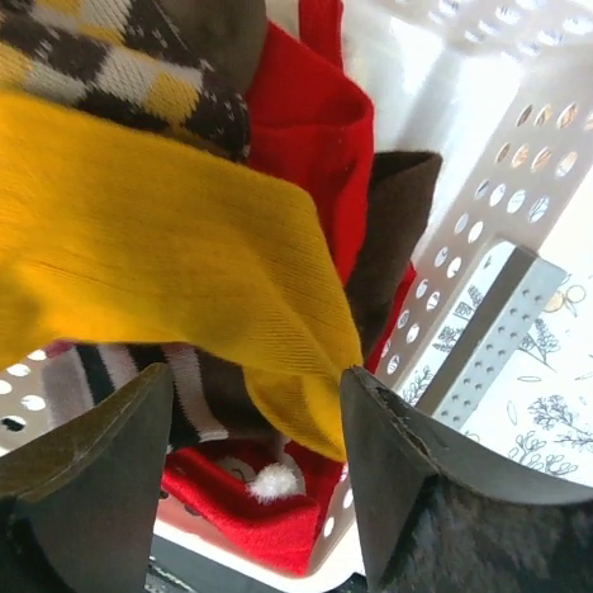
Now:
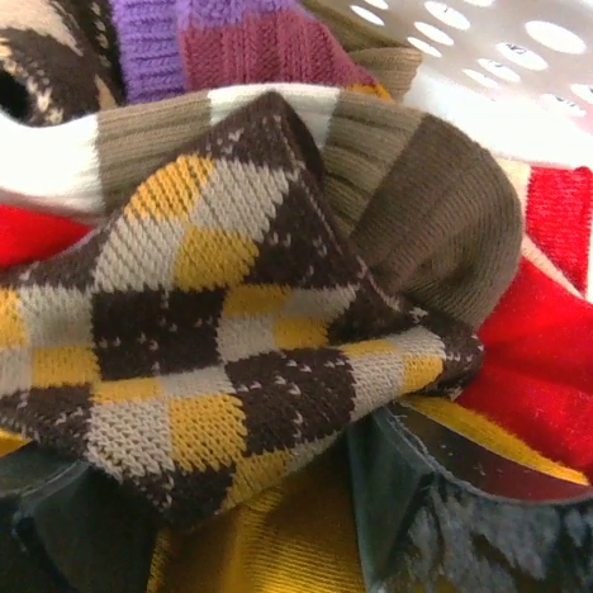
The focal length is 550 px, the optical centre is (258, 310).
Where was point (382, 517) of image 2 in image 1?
on the gripper
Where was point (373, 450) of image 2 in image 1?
on the gripper
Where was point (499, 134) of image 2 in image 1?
out of view
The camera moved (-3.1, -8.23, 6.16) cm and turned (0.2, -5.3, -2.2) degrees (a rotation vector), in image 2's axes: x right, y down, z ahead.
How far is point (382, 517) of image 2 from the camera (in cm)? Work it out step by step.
Same point in image 1: it moves with the camera, so can't triangulate
Depth ≈ 10.4 cm
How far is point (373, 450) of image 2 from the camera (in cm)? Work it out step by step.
Same point in image 1: it moves with the camera, so can't triangulate
Depth ≈ 10.3 cm
